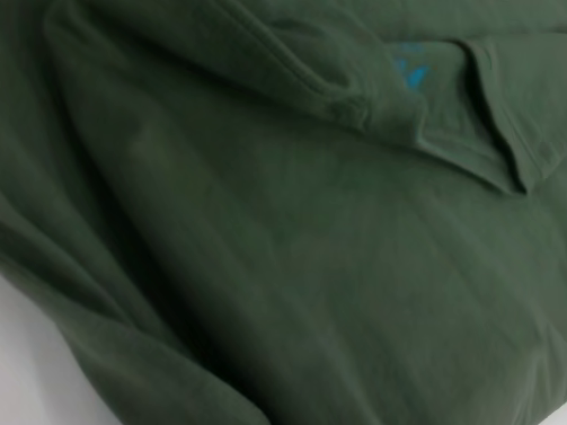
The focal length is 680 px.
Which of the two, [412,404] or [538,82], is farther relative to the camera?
[538,82]

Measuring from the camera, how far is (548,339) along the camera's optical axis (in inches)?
14.24

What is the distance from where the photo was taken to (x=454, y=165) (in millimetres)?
346

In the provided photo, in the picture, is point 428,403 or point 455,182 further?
point 455,182

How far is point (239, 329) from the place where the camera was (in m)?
0.219

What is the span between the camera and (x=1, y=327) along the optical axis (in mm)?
180

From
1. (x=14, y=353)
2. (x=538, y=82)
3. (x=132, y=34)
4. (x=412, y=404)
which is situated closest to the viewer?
(x=14, y=353)

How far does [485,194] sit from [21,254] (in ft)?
0.821

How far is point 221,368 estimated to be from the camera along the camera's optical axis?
21.6 centimetres

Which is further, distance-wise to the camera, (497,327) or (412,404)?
(497,327)

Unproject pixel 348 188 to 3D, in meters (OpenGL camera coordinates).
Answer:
(0.027, 0.010, -0.285)

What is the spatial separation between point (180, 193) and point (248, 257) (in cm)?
3.3

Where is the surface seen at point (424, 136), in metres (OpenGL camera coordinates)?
(0.067, 0.036, -0.334)

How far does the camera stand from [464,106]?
371 mm

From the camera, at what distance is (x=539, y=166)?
404 millimetres

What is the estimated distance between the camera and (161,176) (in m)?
0.213

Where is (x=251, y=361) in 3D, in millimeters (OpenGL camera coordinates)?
(-10, -48, -221)

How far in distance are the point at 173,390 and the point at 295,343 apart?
5.0 cm

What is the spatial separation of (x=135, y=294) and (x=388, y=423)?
0.373 ft

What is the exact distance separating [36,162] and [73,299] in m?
0.040

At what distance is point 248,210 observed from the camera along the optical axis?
9.45 inches

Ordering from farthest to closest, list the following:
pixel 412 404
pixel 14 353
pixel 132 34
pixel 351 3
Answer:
1. pixel 351 3
2. pixel 412 404
3. pixel 132 34
4. pixel 14 353

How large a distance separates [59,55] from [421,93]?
19.2 cm
